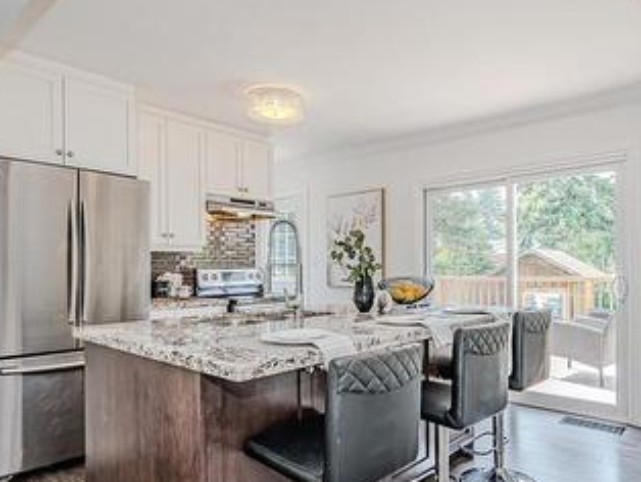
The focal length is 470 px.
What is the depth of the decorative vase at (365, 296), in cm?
258.2
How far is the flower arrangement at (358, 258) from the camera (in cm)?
252.1
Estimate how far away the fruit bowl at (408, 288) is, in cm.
283.8
